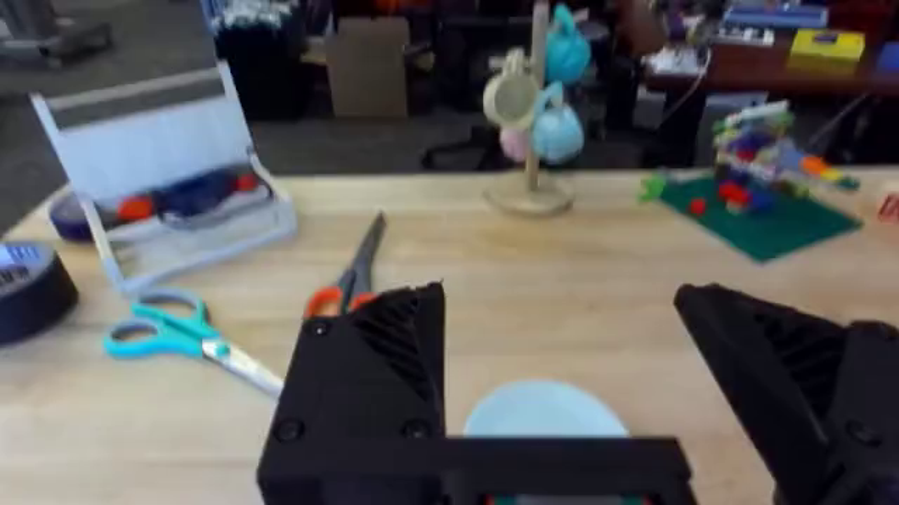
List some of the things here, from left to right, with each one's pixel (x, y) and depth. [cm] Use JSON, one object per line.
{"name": "black tape roll", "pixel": [37, 289], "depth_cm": 44.2}
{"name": "black tape roll", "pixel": [66, 215], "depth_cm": 56.7}
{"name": "teal scissors", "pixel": [152, 331], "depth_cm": 44.9}
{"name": "orange-handled scissors", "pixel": [351, 291], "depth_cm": 47.6}
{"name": "cardboard box", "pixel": [365, 59], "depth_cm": 295.1}
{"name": "beige toy cup", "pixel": [510, 97], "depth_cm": 52.9}
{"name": "light blue plate", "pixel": [523, 407], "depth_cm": 37.3}
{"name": "wooden mug stand", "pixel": [530, 191], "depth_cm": 62.0}
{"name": "blue toy teapot", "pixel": [556, 133], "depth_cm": 52.7}
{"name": "blue toy teapot", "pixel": [568, 52], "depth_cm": 58.0}
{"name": "yellow box", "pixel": [842, 45], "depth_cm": 140.9}

